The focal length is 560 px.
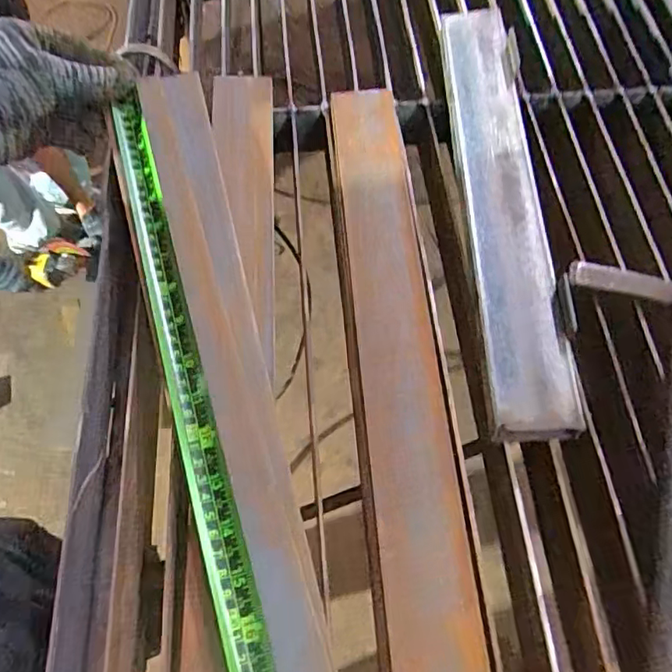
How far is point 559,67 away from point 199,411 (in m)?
0.43

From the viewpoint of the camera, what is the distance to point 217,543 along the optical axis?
298 mm

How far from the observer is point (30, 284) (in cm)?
136.0

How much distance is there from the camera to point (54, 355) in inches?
62.96

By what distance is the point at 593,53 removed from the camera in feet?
1.67

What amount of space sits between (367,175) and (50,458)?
1.34 m

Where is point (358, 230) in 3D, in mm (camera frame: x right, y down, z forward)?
(16, -75, 399)

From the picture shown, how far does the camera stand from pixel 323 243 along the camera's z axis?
6.014ft

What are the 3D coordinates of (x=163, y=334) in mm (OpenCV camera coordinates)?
(-108, -1, 353)

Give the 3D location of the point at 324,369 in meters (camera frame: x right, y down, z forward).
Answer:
(-0.032, 0.094, 1.609)

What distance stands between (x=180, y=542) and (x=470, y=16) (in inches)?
18.31

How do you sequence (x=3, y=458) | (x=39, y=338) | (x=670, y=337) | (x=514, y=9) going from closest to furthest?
(x=670, y=337)
(x=514, y=9)
(x=3, y=458)
(x=39, y=338)

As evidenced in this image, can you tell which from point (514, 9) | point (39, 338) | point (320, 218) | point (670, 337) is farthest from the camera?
point (320, 218)

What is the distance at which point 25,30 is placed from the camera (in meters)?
0.42

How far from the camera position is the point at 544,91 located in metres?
0.49

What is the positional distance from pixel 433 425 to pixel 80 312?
1.55 meters

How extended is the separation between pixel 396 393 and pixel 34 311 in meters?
1.60

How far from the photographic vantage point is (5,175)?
1453mm

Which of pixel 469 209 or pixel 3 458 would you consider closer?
pixel 469 209

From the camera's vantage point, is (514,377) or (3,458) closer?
(514,377)

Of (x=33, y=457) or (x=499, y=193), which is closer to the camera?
(x=499, y=193)

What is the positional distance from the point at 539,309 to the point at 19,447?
1.48 metres

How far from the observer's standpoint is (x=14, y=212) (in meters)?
1.50
